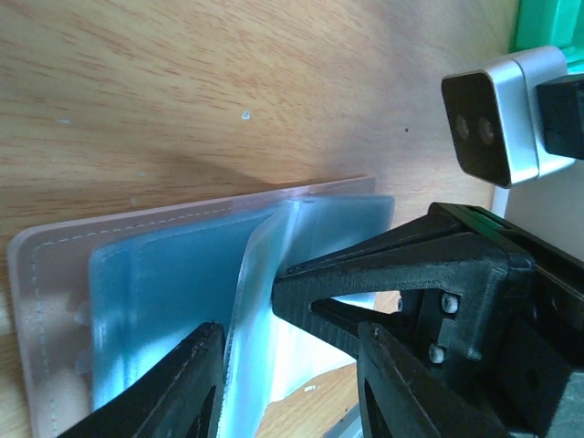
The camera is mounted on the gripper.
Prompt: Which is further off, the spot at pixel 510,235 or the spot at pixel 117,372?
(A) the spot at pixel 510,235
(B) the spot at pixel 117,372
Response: (A) the spot at pixel 510,235

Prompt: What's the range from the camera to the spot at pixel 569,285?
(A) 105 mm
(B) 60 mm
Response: (A) 105 mm

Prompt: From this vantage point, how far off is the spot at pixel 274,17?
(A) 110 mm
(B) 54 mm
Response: (A) 110 mm

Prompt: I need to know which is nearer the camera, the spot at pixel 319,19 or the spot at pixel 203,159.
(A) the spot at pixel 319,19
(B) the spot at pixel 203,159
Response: (B) the spot at pixel 203,159

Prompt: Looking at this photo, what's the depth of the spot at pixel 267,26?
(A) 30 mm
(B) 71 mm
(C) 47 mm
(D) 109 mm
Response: (D) 109 mm

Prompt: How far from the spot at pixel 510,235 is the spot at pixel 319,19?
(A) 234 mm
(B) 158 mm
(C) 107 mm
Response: (C) 107 mm

